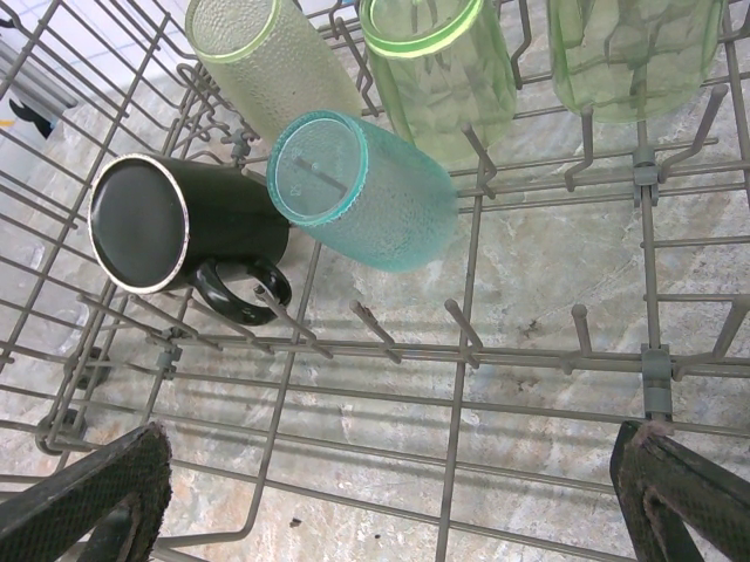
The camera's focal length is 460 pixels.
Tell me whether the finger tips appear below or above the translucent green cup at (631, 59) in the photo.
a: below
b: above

a

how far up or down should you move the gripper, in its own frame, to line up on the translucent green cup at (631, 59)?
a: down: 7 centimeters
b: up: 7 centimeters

b

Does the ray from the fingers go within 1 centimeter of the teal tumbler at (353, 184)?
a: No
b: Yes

a

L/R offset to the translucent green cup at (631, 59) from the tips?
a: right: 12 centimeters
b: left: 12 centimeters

a

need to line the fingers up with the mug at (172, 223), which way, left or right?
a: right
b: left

b

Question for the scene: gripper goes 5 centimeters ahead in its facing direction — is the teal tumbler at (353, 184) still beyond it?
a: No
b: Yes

b

